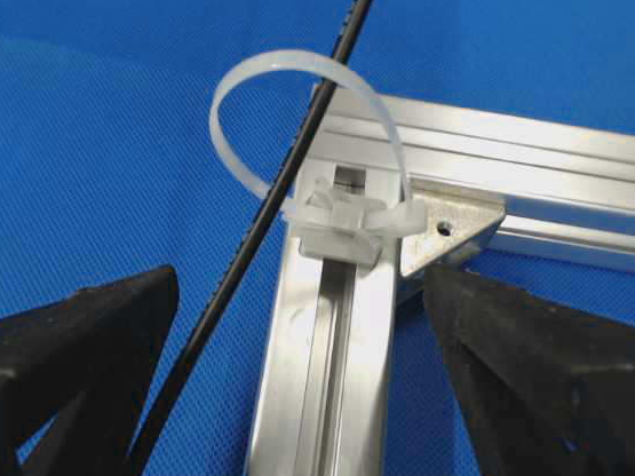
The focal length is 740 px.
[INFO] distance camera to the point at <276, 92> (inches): 9.8
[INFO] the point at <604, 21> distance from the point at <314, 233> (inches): 6.9
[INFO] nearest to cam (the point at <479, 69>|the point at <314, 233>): point at <314, 233>
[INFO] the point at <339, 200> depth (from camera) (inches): 7.5
